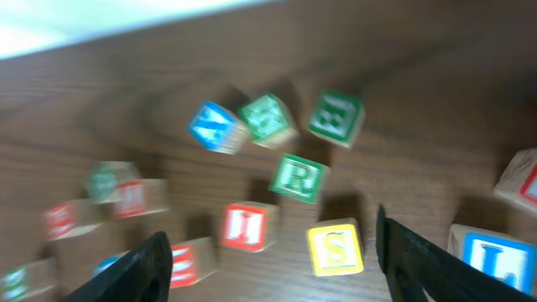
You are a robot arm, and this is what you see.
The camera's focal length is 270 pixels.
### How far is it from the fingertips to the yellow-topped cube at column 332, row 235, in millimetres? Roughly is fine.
95 millimetres

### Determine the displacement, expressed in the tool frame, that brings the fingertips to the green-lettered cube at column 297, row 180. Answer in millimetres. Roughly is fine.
22 millimetres right, 27 millimetres down, 92 millimetres forward

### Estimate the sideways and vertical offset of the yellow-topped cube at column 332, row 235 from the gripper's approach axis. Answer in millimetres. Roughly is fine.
43 millimetres right, 53 millimetres down

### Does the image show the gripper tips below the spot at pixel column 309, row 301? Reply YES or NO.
NO

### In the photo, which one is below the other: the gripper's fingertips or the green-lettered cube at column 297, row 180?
the gripper's fingertips

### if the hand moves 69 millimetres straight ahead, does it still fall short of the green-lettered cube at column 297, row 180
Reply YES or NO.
YES

